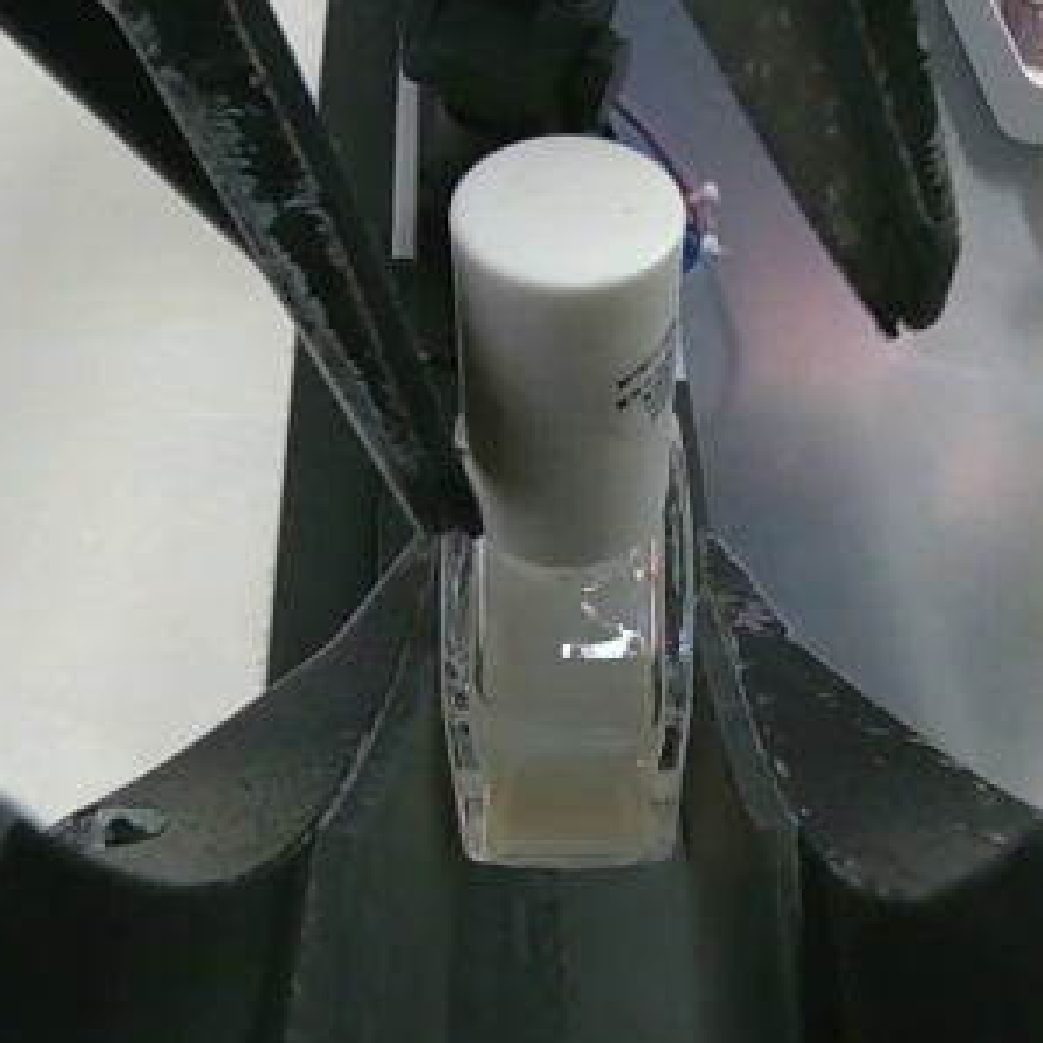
Query: In this image, is the white cap at pixel x=568, y=218 narrower than 30 millimetres?
Result: yes
Query: The small bottle at pixel x=1027, y=15 and the white cap at pixel x=568, y=218: distance, in mm?
Result: 752
Query: Measure longest side of the white cap at pixel x=568, y=218. Use mm.
Result: 32
